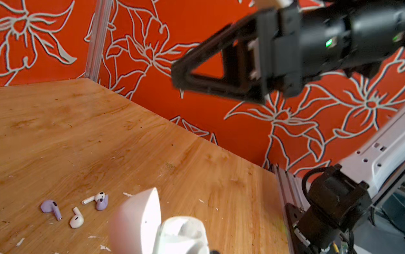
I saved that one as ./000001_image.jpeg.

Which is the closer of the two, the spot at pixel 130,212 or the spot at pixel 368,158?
The spot at pixel 130,212 is closest.
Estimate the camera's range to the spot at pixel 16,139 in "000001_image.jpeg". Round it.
35 cm from the camera.
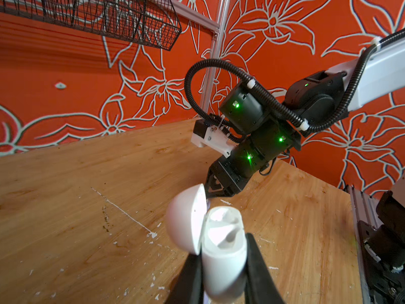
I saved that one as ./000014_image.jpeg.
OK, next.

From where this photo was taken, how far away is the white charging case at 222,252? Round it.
7 cm, roughly.
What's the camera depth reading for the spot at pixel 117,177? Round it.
Close to 43 cm.
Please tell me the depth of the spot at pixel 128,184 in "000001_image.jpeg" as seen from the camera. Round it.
The spot at pixel 128,184 in "000001_image.jpeg" sits about 38 cm away.
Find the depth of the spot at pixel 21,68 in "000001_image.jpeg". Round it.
Somewhere near 54 cm.
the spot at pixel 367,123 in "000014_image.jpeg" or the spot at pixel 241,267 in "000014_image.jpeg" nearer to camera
The spot at pixel 241,267 in "000014_image.jpeg" is closest.
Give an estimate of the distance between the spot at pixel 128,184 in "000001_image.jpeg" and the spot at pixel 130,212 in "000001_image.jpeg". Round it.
33 cm or so.
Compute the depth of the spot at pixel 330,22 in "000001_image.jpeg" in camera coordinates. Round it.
Looks like 20 cm.
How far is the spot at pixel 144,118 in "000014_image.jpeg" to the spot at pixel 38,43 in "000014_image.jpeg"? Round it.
Looks like 33 cm.
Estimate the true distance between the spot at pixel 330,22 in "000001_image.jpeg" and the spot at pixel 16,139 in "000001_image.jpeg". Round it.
roughly 47 cm
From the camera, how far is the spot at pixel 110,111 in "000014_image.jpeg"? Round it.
58 cm from the camera.
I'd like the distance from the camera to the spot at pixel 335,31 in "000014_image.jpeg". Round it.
About 51 cm.
